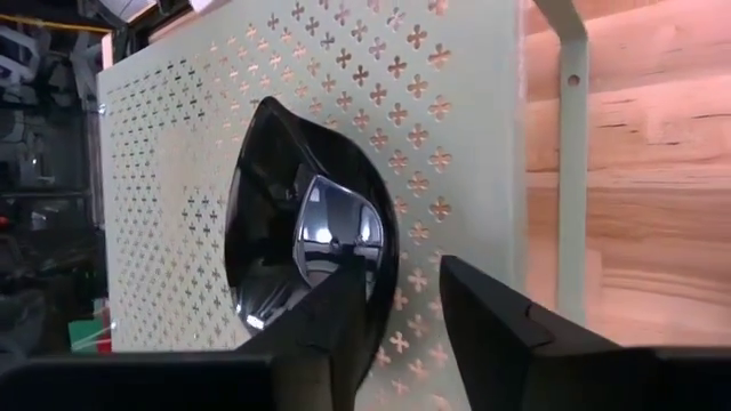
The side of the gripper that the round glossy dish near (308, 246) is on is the left.
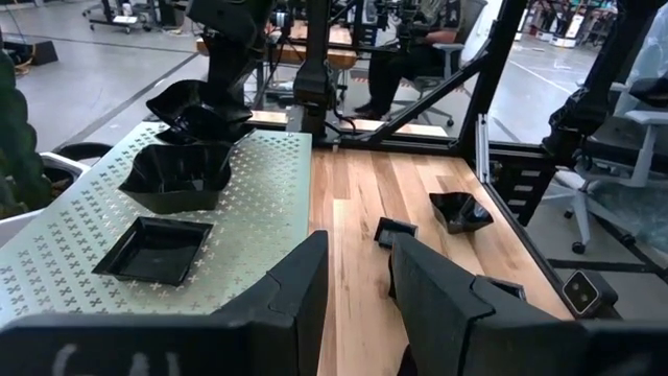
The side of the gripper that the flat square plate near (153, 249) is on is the left.
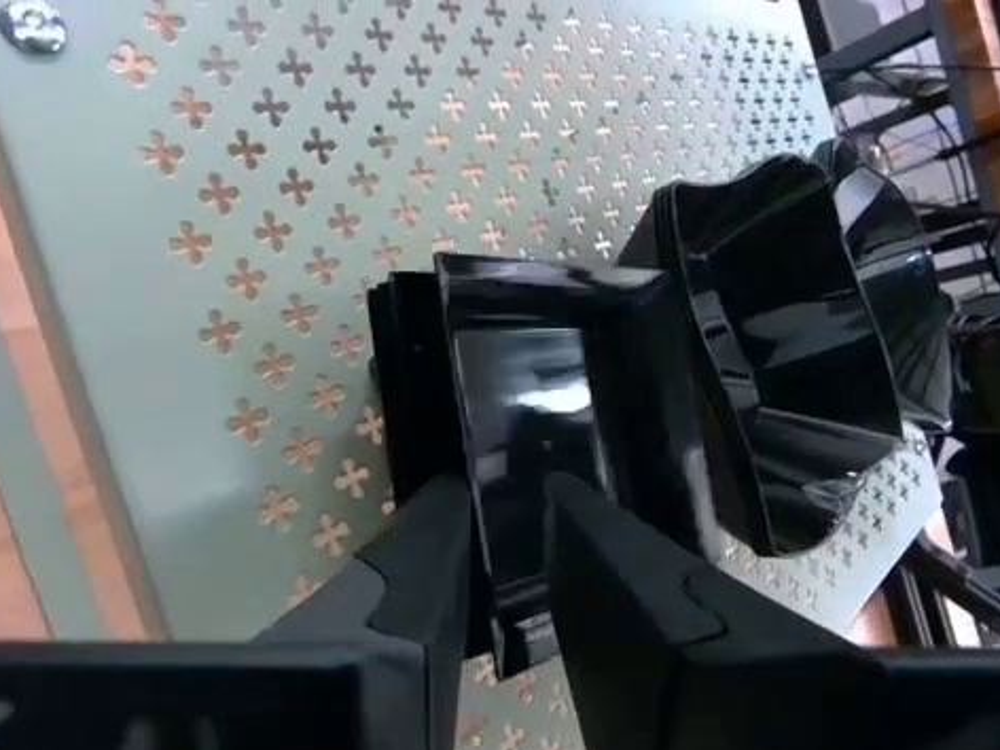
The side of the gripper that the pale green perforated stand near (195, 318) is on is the left.
